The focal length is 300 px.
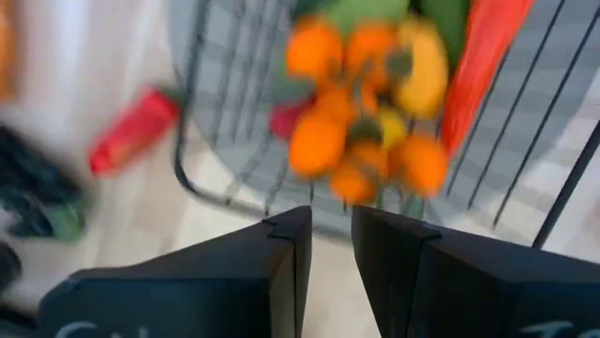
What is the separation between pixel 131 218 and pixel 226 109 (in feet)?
0.514

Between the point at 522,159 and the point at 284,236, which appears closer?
the point at 284,236

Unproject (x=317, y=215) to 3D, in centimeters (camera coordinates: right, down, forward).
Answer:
(1.5, 4.4, 30.7)

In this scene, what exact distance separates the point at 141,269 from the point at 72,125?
33.3 cm

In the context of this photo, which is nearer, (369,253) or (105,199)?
(369,253)

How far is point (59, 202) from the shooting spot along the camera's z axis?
0.936ft

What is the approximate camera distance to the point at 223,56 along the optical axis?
0.273m

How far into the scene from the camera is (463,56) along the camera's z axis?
212mm

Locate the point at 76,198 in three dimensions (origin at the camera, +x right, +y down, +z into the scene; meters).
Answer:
(-0.231, 0.027, 0.307)

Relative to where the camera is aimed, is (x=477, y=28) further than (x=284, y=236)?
Yes

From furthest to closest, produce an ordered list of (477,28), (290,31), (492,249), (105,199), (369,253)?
1. (105,199)
2. (290,31)
3. (477,28)
4. (369,253)
5. (492,249)

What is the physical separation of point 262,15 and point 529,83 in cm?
24.3

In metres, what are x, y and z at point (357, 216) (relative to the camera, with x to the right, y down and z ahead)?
(0.018, 0.015, 0.102)

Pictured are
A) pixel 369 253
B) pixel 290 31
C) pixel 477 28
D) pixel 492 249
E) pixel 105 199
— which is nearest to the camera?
pixel 492 249

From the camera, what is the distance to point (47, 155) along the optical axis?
30.6 centimetres

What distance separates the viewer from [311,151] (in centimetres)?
18.1

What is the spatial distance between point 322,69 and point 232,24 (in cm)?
11.8

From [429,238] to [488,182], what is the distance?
0.900ft

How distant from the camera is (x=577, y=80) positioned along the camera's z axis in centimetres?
26.4

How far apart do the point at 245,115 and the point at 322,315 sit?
0.232m

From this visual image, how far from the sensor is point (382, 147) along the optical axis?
0.207 m

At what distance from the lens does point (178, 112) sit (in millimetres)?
281

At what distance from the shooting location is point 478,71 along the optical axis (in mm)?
210
